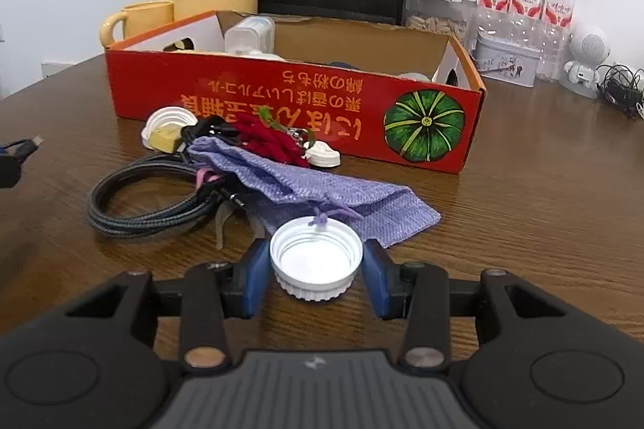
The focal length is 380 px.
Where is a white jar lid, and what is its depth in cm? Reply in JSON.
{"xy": [316, 257], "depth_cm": 14.4}
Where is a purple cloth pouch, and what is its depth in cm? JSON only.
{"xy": [331, 189], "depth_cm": 18.8}
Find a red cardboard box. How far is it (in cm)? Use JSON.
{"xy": [296, 104], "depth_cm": 27.9}
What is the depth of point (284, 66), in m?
0.265
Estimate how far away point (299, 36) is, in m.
0.478
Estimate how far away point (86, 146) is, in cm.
28.3
